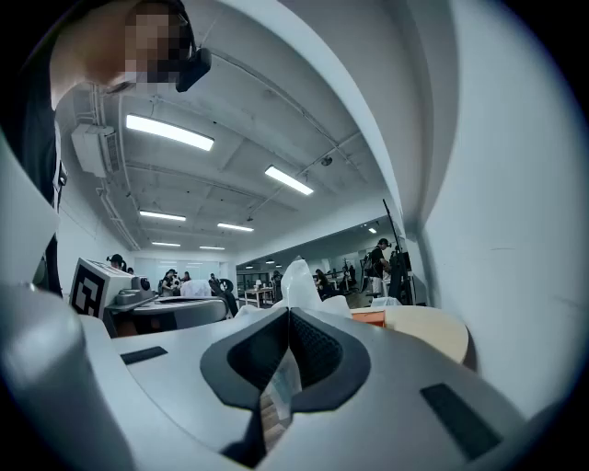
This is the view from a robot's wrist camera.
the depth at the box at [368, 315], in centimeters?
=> 65.2
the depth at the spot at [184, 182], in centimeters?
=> 272.3
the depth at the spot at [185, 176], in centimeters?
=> 234.2
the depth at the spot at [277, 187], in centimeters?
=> 339.7
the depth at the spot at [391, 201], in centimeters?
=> 276.3
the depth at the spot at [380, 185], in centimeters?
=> 296.8
